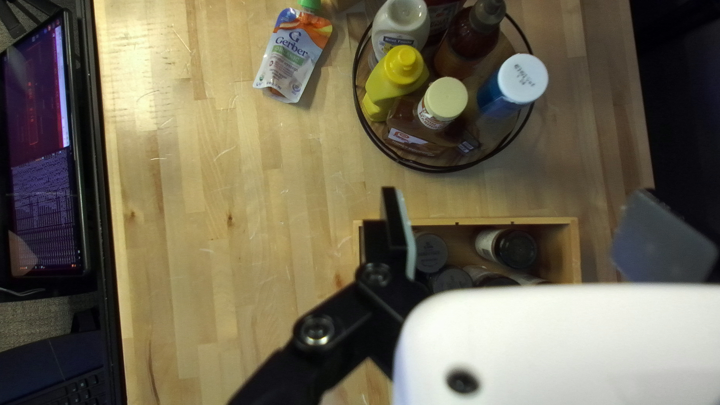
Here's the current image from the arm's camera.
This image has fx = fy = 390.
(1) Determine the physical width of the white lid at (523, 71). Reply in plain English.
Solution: 4.0 centimetres
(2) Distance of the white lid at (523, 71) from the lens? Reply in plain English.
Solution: Close to 32.0 centimetres.
